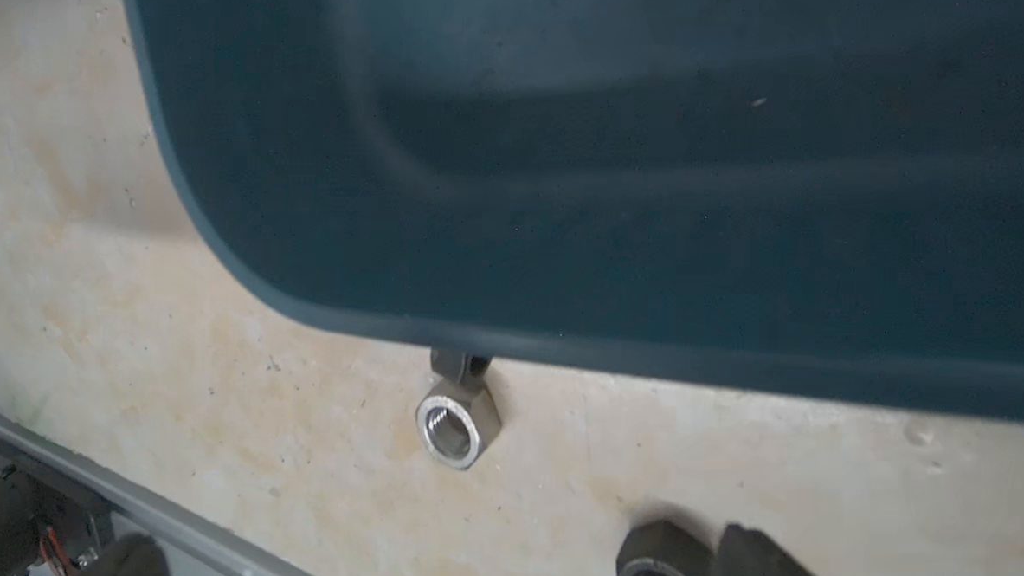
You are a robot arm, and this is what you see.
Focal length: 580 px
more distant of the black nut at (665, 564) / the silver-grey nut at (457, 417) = The silver-grey nut
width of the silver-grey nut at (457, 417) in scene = 0.024 meters
